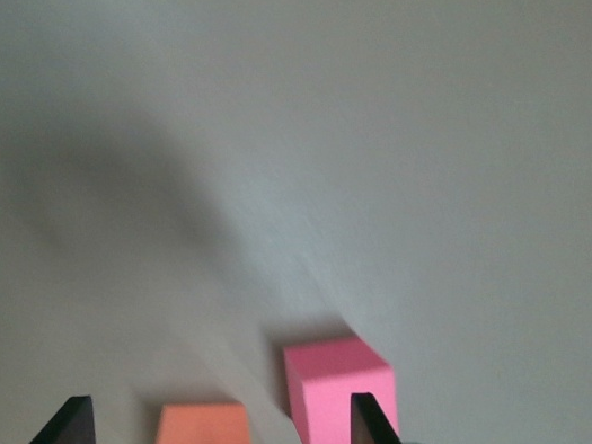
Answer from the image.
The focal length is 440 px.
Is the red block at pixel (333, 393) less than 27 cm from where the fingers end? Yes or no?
Yes

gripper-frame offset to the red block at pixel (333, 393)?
Right: 6.2 cm, down: 4.7 cm and forward: 9.9 cm

